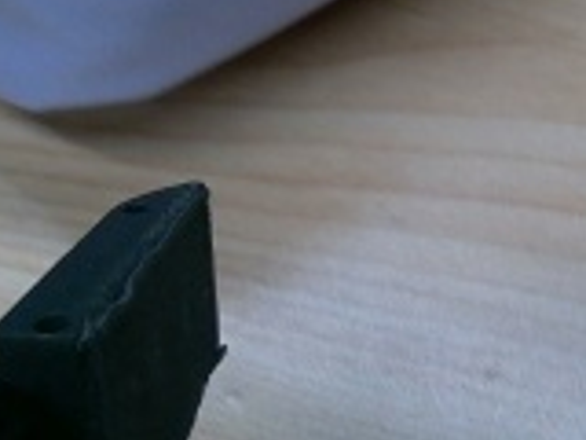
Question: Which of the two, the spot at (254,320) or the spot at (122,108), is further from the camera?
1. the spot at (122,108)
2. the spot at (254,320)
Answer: 1

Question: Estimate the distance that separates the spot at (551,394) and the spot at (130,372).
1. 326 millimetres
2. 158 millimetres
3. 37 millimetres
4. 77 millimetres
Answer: 4

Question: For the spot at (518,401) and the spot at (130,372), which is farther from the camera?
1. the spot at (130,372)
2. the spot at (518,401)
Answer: 2

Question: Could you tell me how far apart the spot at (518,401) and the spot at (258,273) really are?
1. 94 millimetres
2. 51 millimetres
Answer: 2

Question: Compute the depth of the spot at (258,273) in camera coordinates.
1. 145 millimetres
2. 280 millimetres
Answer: 1

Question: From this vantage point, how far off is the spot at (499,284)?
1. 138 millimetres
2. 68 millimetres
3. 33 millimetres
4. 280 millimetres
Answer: 1

